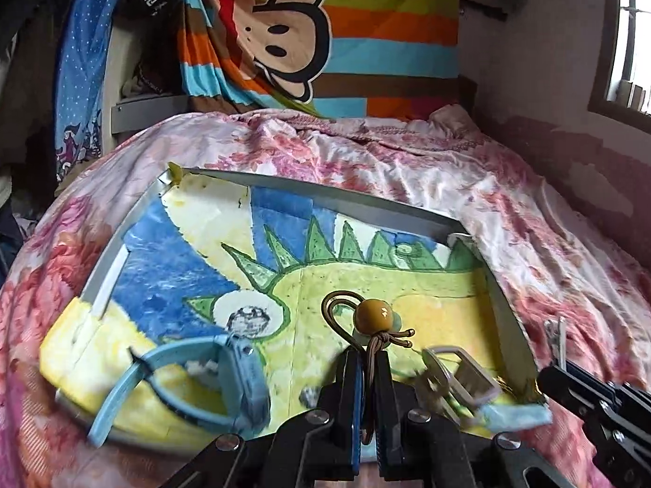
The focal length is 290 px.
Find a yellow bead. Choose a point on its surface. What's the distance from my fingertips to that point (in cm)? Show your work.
Where the fingertips would meet: at (364, 362), depth ≈ 13.1 cm
Yellow bead: at (374, 316), depth ≈ 12.5 cm
Ahead = object depth − fingertip depth = 12.5 − 13.1 = -0.6 cm
Right of the fingertips ≈ 0.4 cm
Down from the fingertips ≈ -2.2 cm
Straight-line distance = √(ahead² + right² + down²) = √((-0.6)² + 0.4² + (-2.2)²) = 2.3 cm
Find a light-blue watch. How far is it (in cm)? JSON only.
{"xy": [235, 374], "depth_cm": 13.0}
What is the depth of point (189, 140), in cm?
36.4
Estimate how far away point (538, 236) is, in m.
0.518
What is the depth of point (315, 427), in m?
0.074
